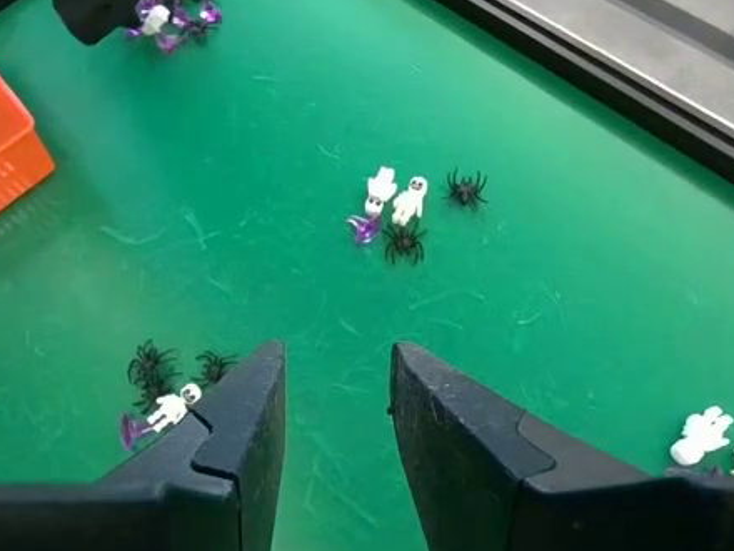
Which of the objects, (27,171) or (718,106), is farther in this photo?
(718,106)

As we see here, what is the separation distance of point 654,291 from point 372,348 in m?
0.170

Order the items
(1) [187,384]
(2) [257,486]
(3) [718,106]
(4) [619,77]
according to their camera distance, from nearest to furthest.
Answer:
(2) [257,486]
(1) [187,384]
(4) [619,77]
(3) [718,106]

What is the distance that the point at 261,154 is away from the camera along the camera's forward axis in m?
0.401

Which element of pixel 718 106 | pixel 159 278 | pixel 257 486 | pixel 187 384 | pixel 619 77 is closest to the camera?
pixel 257 486

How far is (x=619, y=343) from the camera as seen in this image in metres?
0.333

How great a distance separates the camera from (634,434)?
311 mm

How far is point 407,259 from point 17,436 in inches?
10.80

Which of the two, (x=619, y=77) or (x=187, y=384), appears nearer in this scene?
(x=187, y=384)

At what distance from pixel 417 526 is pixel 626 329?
0.542 feet

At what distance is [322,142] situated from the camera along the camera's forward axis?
0.402 meters

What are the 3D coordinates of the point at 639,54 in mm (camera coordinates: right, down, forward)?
(712, -584, 1535)

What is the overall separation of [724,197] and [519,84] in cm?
15.2

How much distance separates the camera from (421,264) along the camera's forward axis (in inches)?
14.09

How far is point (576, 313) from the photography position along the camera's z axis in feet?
1.119

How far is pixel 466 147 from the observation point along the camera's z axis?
0.394 m

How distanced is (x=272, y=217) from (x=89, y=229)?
0.139 meters

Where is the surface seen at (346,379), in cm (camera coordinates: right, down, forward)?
(-1.4, 6.3, 32.8)

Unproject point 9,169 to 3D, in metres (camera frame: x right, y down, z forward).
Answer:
(-0.258, -0.077, 0.362)

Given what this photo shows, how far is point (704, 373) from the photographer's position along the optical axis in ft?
1.063

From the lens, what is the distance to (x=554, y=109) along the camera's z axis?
0.405m

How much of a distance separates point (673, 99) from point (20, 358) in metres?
0.472

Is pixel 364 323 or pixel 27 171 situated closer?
pixel 364 323
